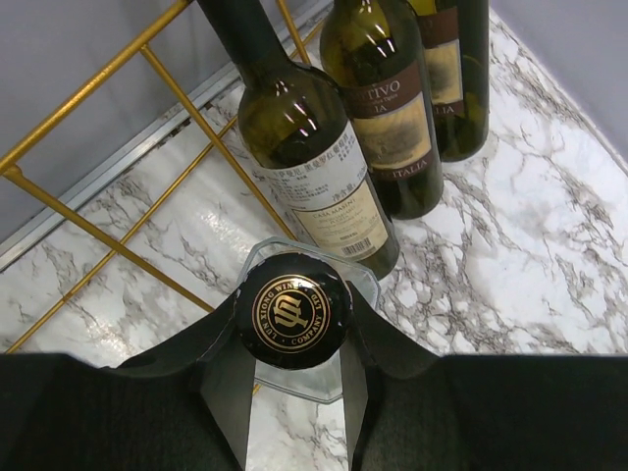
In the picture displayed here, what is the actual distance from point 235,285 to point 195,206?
3.48 inches

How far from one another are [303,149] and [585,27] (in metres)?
0.435

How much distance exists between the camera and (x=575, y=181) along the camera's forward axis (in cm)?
49.5

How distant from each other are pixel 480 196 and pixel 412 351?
0.425 m

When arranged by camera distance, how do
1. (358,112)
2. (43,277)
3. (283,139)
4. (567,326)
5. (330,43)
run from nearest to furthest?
(283,139) → (330,43) → (358,112) → (43,277) → (567,326)

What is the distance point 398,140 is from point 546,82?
334mm

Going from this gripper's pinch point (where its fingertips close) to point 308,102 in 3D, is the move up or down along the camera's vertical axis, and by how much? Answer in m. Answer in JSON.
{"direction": "up", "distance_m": 0.099}

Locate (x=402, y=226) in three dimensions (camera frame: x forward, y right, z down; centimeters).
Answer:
(43.3, 9.6, -1.6)

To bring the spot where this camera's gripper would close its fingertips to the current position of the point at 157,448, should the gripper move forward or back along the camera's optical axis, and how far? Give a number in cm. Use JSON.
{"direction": "back", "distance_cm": 9.0}

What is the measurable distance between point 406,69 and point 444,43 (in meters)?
0.068

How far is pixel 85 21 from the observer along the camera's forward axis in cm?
24.0

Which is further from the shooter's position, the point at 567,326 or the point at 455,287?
the point at 567,326

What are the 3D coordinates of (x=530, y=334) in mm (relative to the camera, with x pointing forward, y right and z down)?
(457, 255, 112)

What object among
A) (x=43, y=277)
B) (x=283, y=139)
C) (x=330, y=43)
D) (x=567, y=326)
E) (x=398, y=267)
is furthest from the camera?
(x=567, y=326)

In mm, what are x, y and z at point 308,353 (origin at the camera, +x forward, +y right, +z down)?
(107, -2, 32)

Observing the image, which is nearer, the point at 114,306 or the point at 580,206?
the point at 114,306

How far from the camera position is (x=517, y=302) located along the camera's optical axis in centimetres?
45.7

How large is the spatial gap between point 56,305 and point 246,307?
0.315m

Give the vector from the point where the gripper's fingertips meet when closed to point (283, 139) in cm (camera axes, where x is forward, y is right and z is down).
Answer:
(8.0, -1.4, -7.9)

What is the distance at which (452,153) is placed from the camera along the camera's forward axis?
0.400 meters

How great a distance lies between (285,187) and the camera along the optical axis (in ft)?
0.847

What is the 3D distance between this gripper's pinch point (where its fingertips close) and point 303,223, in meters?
0.150

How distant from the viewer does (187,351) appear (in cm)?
8.0

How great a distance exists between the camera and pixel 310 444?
0.388 meters

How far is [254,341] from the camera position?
0.107m

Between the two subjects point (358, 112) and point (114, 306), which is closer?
point (358, 112)

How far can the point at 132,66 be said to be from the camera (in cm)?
31.3
